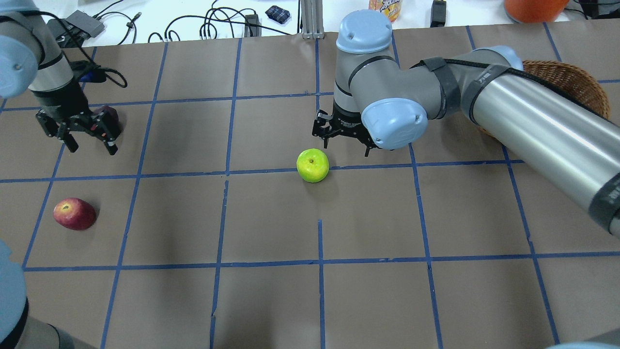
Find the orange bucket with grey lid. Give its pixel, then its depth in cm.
(530, 11), 109.5 cm
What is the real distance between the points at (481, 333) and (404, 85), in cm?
57.0
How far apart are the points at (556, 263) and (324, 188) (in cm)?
55.1
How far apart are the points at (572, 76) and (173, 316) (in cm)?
116.1
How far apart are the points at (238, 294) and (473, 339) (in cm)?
51.3
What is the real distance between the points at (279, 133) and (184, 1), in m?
0.757
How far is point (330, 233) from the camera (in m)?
0.811
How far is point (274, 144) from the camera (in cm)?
91.9
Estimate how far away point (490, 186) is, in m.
0.836
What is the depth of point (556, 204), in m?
0.810
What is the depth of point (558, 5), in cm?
106.2
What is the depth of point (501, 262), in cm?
76.6
